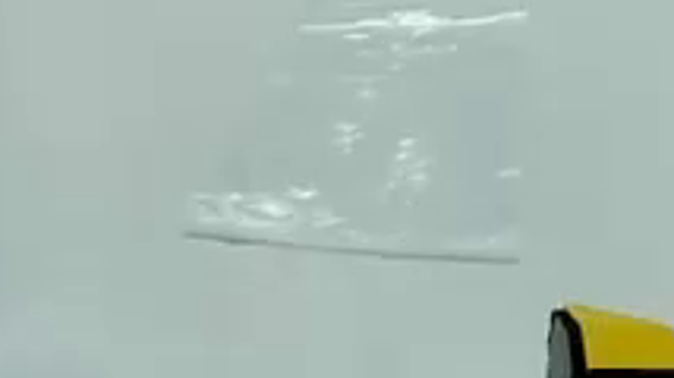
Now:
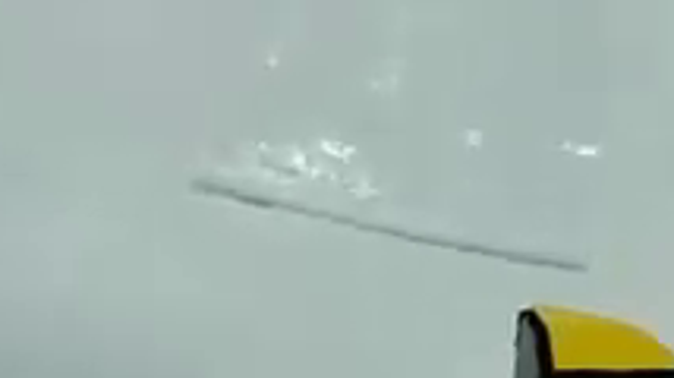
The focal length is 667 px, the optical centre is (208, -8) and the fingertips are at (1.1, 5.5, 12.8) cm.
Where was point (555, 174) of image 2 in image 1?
[507, 200]
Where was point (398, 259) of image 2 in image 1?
[365, 273]
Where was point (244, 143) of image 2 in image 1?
[220, 196]
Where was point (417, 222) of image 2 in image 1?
[378, 243]
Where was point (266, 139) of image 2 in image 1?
[237, 190]
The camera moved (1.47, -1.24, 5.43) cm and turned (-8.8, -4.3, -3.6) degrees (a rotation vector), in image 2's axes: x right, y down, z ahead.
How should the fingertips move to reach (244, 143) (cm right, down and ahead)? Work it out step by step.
In image 1: (220, 196)
Lens distortion: too large to triangulate
Depth by eye ≈ 30.7 cm
Right of the camera ≈ 1.7 cm
Down from the camera ≈ 7.1 cm
From the fingertips = (right, down, depth) − fingertips = (1.7, 7.1, 30.7) − (1.1, 5.5, 12.8) = (0.6, 1.6, 17.9) cm
Between the fingers? no
